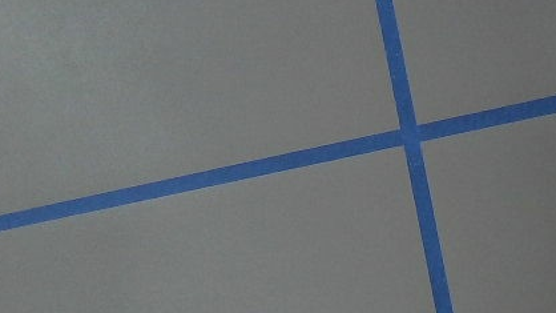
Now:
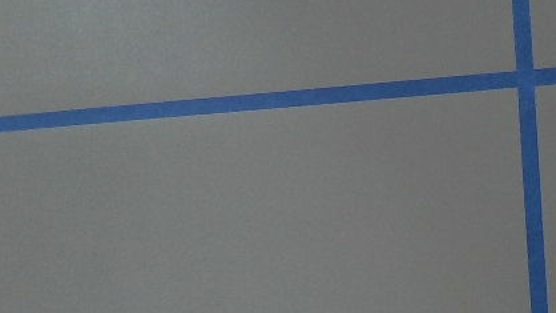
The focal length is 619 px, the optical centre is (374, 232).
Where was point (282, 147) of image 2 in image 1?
[186, 231]
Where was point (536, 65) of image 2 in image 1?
[419, 122]
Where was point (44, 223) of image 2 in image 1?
out of view
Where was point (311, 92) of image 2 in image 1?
[207, 174]
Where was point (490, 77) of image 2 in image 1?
[375, 139]
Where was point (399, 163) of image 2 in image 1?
[300, 232]
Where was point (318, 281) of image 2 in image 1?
out of view
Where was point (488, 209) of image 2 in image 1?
[391, 268]
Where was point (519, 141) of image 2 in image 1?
[412, 198]
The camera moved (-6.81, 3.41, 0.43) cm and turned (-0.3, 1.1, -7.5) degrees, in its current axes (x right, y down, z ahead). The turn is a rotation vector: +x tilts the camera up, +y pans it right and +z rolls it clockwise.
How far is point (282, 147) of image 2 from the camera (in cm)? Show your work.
Same point in image 1: (186, 231)
Lens distortion: small
Without the rotation = (186, 231) rotated by (0.3, -1.1, 7.5) degrees = (175, 202)
Disparity in x = 175 − 282 = -107 px
Pixels from centre = 175 − 374 = -199 px
Depth = (focal length × move right − pixels from centre × move ahead) ÷ disparity = (619 × (-6.81) − (-199) × 0.43) ÷ (-107) = (-4215.39 − (-85.57)) ÷ (-107) = -4129.82 ÷ (-107) = 38.6 cm
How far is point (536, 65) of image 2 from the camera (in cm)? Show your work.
Same point in image 1: (419, 122)
Lens distortion: small
Without the rotation = (419, 122) rotated by (0.3, -1.1, 7.5) degrees = (421, 125)
Disparity in x = 421 − 536 = -115 px
Pixels from centre = 421 − 374 = 47 px
Depth = (focal length × move right − pixels from centre × move ahead) ÷ disparity = (619 × (-6.81) − 47 × 0.43) ÷ (-115) = (-4215.39 − 20.21) ÷ (-115) = -4235.6 ÷ (-115) = 36.8 cm
